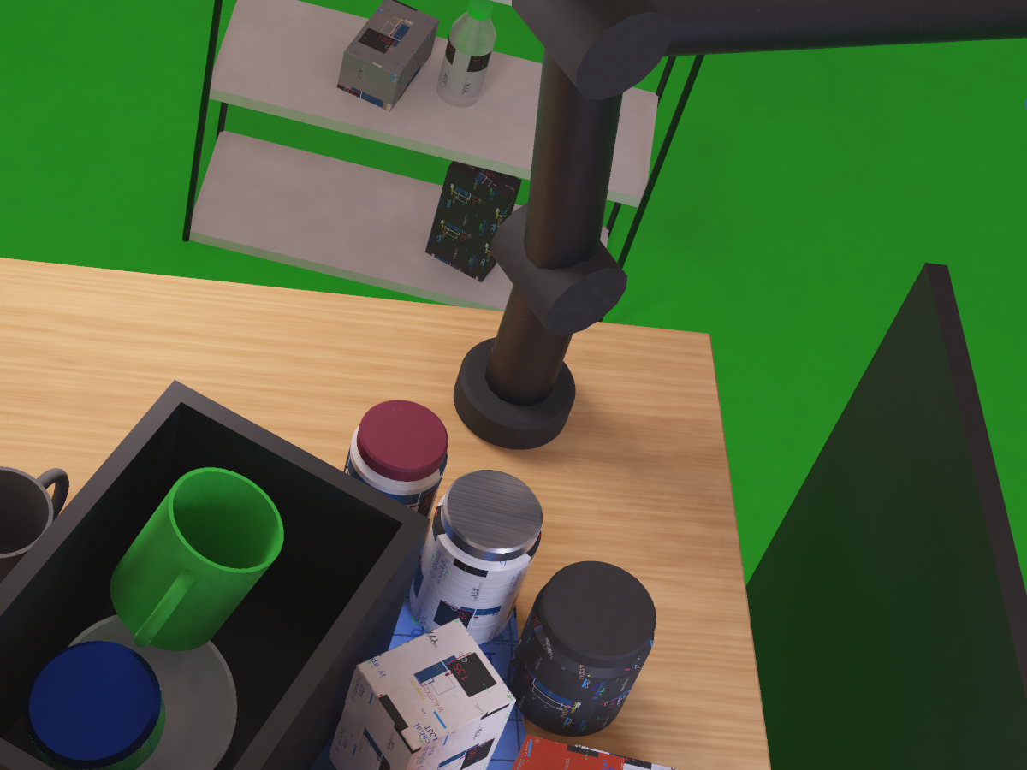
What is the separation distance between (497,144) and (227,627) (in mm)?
1230

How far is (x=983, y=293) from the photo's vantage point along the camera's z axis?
3025 millimetres

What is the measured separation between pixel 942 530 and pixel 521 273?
16.08 inches

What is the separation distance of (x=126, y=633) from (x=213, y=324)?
36.0cm

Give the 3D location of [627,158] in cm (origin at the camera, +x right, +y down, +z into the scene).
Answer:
(14.7, -29.0, 262.5)

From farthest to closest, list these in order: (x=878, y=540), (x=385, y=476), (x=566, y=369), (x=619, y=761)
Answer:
(x=878, y=540)
(x=566, y=369)
(x=385, y=476)
(x=619, y=761)

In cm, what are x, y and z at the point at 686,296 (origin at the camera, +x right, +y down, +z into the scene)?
(24.5, -12.5, 288.9)

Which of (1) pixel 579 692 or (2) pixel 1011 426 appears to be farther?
(2) pixel 1011 426

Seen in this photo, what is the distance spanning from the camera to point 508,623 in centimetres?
153.0

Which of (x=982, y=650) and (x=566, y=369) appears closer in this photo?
(x=982, y=650)

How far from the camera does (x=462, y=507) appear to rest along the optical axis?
1.429 m

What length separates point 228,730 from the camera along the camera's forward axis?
1.348m

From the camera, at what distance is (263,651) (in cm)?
146.6

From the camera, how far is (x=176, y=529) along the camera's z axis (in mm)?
1276

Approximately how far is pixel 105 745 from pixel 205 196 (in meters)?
1.607

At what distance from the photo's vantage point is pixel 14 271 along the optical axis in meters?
1.639

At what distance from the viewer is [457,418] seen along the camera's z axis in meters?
1.643

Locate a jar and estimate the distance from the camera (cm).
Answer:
[477,553], 141.7 cm
